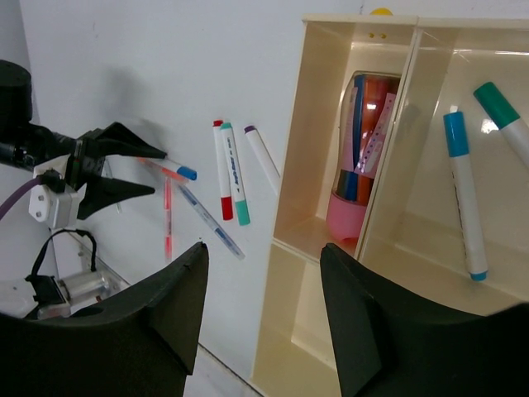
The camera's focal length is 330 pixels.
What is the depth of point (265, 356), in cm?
33.1
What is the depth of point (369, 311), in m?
0.078
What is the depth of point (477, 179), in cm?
22.7
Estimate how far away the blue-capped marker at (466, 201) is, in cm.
23.5
